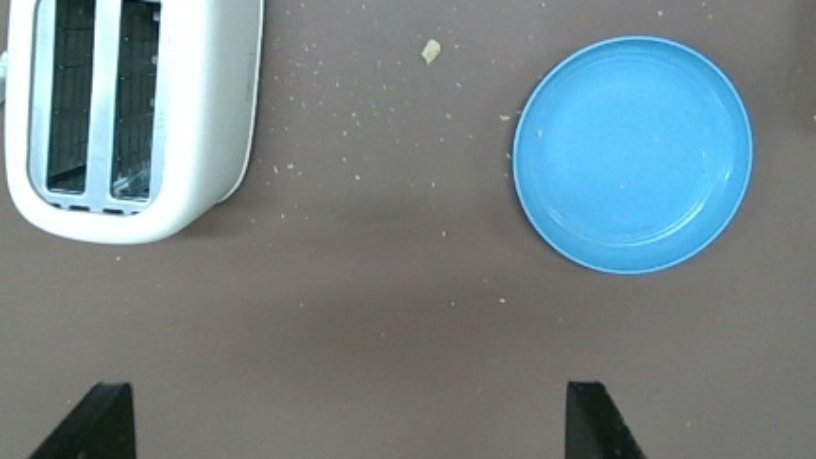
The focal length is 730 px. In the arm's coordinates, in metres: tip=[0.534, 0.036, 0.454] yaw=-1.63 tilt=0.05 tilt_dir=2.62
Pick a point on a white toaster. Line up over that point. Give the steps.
White toaster: at (135, 27)
Going straight down, the gripper lands at: (400, 120)
Offset right in the picture ≈ -0.168 m
Offset up in the picture ≈ 0.083 m
Picture right, in the arm's axes = (cos(yaw), sin(yaw)) = (cos(-1.63), sin(-1.63)) = (-0.059, -0.998)
Picture up, in the arm's axes = (-sin(yaw), cos(yaw)) = (0.998, -0.059)
Move = offset right × picture right + offset up × picture up = -0.168 × (-0.059, -0.998) + 0.083 × (0.998, -0.059) = (0.093, 0.163) m
Target = tip + move = (0.534, 0.036) + (0.093, 0.163) = (0.627, 0.199) m
Distance to move = √(0.093² + 0.163²) = 0.188 m
Lined up already (within 0.02 m)? 0.188 ≥ 0.02, so no
